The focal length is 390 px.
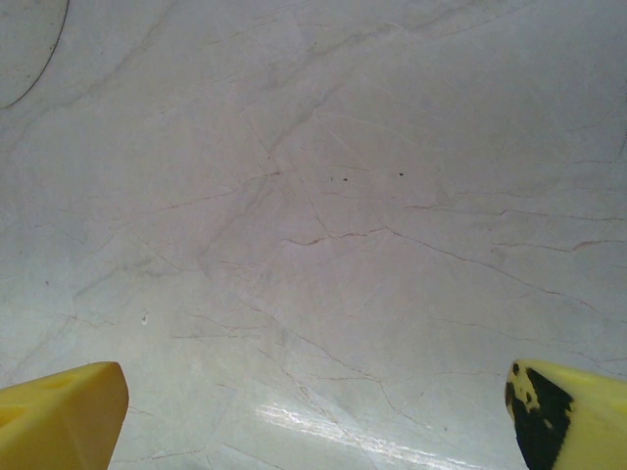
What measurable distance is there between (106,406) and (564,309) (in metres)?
0.189

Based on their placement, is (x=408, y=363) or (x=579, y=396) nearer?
(x=579, y=396)

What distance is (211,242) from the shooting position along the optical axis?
0.911 feet

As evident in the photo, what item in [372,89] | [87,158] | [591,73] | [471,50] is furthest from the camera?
[87,158]

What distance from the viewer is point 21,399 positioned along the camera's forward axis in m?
0.072

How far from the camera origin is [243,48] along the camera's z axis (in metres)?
0.279

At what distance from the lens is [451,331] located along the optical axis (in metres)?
0.200

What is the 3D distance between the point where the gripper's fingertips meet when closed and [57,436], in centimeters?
5.3

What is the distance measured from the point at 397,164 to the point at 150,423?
260 mm

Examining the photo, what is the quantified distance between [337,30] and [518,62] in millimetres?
110

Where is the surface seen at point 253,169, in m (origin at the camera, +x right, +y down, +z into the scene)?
(-0.038, -0.046, 0.266)

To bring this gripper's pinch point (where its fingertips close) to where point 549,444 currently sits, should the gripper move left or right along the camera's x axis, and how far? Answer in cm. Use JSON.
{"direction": "right", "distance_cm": 4.7}

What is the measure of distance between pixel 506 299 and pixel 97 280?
31.6 centimetres

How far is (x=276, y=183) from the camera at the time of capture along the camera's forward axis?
25.6 cm

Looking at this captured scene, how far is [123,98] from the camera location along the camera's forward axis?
0.336 metres

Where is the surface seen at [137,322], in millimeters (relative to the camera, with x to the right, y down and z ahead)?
(-137, 69, 306)

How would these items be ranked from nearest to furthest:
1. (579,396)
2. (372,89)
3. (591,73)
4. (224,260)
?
(579,396), (591,73), (372,89), (224,260)

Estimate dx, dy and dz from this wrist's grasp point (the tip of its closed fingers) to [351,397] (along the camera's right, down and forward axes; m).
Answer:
(0.023, 0.058, 0.128)

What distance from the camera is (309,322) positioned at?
0.237 meters

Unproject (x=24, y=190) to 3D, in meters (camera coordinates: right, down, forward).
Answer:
(-0.298, -0.048, 0.399)

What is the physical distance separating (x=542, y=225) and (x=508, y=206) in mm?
18

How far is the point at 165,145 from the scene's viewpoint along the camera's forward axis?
307mm

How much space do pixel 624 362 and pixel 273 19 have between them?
0.283m

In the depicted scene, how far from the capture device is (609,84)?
177 mm

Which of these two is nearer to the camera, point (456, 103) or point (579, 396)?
point (579, 396)

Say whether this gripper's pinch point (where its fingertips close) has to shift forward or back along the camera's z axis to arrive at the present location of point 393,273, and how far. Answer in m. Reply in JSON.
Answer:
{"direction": "forward", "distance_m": 0.123}

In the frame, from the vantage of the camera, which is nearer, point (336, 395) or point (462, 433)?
point (462, 433)
